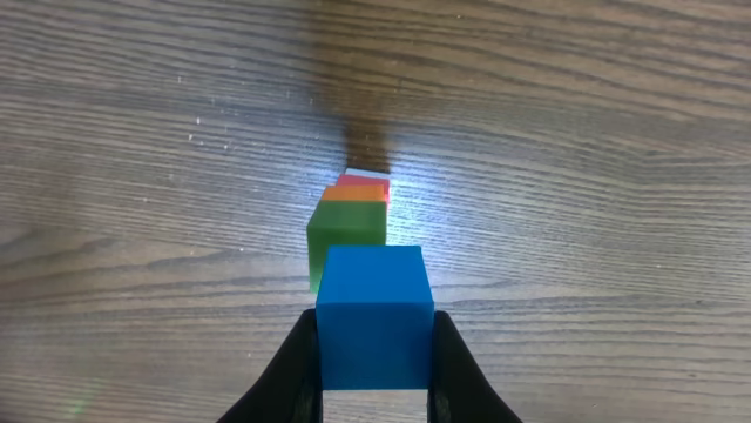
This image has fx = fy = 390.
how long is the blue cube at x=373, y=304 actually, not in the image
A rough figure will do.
about 0.04 meters
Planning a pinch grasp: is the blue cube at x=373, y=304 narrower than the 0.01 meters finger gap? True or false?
false
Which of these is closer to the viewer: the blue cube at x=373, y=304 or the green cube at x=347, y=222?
the blue cube
